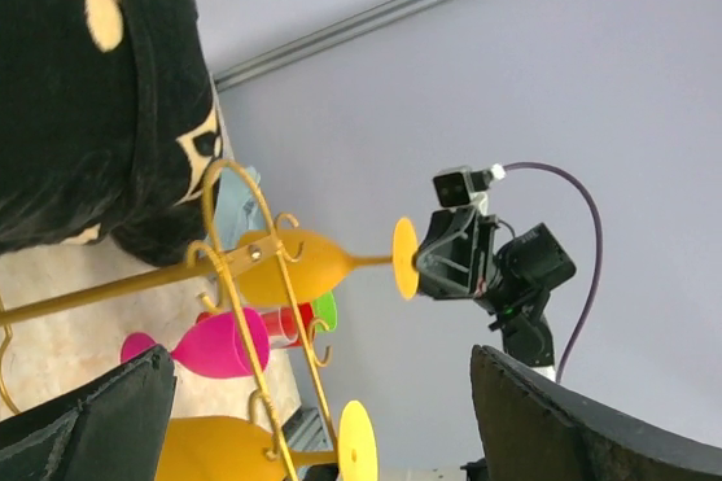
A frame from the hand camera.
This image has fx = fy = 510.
How far would my fingertips travel in a straight line to get to the black cloth near (43, 136)? Roughly is fine.
Around 32 cm.
